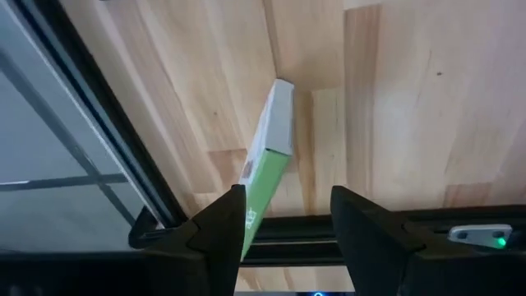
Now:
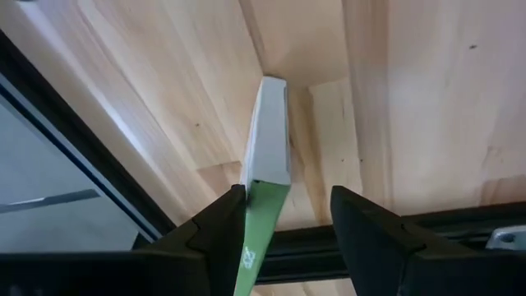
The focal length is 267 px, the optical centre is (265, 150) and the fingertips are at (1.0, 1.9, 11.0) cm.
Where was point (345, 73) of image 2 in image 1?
[341, 83]
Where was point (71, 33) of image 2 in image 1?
[127, 28]
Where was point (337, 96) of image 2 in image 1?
[332, 101]
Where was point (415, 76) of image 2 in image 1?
[395, 91]
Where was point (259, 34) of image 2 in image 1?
[277, 44]
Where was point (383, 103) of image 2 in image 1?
[369, 111]
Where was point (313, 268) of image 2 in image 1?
[297, 254]
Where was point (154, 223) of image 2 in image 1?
[162, 196]
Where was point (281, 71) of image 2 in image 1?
[291, 76]
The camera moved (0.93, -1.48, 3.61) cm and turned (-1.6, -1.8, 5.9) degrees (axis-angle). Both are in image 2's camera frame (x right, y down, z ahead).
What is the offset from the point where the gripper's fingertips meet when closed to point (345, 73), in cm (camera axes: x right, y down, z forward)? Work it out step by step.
Match in image 1: (341, 83)
Lens distortion: small
Corrected for the turn = (341, 83) rotated by (1.6, 1.8, -5.9) degrees = (343, 66)
Disparity in y = 66 - 73 = -7 px, too small to triangulate
Estimated depth ≈ 15.0 cm
Right of the camera = (x - centre x) * depth / focal length = (345 - 265) * 15.0 / 267 = 4.5 cm
Down from the camera = (y - centre y) * depth / focal length = (73 - 150) * 15.0 / 267 = -4.3 cm
Offset = (right, down, depth) - fingertips = (4.5, -4.3, 15.0) - (1.0, 1.9, 11.0) = (3.5, -6.2, 4.0) cm
Between the fingers? no
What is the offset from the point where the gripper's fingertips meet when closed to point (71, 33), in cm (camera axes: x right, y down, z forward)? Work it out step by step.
Match in image 1: (127, 28)
Lens distortion: small
Corrected for the turn = (127, 28) rotated by (1.6, 1.8, -5.9) degrees = (124, 35)
Disparity in x = 124 - 71 = 53 px
Pixels from centre = 124 - 265 = -141 px
Depth = (focal length * move right - pixels from centre * move ahead) / disparity = (267 * 0.93 - (-141) * 3.61) / 53 = (248.31 - (-509.01)) / 53 = 757.32 / 53 = 14.3 cm
Right of the camera ≈ -10.6 cm
Down from the camera ≈ -6.4 cm
Offset = (right, down, depth) - fingertips = (-10.6, -6.4, 14.3) - (1.0, 1.9, 11.0) = (-11.6, -8.3, 3.3) cm
Between the fingers? no
